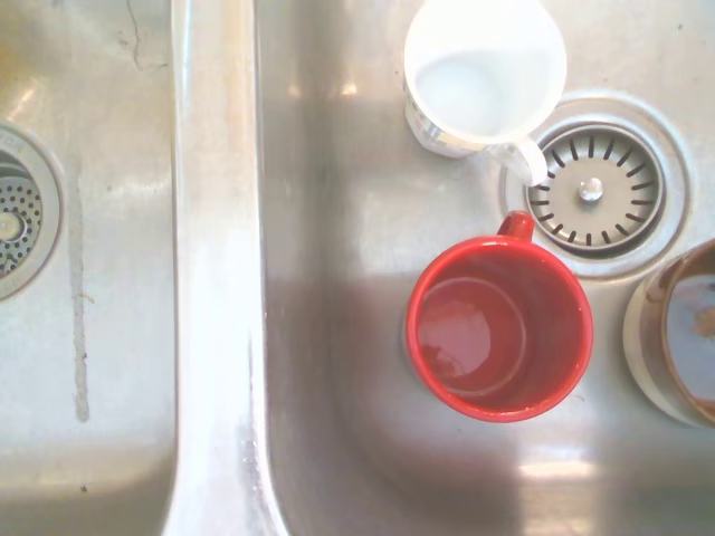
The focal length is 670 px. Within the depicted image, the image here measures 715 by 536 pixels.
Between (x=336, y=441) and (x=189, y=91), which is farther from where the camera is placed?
(x=336, y=441)

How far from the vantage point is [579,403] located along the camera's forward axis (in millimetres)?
424

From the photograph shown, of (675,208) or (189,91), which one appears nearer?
(189,91)

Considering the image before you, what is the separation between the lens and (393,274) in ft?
1.404

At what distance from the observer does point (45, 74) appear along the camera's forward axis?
43.5 centimetres

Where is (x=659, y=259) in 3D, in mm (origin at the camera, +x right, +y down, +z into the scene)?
(187, -8, 431)

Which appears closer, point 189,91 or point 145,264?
point 189,91

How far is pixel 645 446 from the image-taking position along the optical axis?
1.384 ft

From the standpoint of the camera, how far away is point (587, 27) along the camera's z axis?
1.437 feet

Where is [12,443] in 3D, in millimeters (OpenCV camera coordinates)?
(-220, 107, 420)

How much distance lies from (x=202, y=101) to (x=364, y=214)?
207 mm

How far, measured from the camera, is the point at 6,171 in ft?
1.427

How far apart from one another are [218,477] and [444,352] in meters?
0.220

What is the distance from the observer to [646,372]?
1.255 ft

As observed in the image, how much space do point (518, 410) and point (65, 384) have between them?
278 mm

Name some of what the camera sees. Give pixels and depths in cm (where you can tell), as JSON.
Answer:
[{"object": "red mug", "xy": [498, 328], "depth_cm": 42.2}, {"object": "brown-lined cup", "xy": [675, 334]}, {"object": "drain", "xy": [592, 190], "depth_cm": 43.4}, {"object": "white cup", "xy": [484, 75], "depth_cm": 41.6}]

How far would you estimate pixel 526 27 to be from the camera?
0.370m

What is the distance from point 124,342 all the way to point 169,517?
22.1 cm
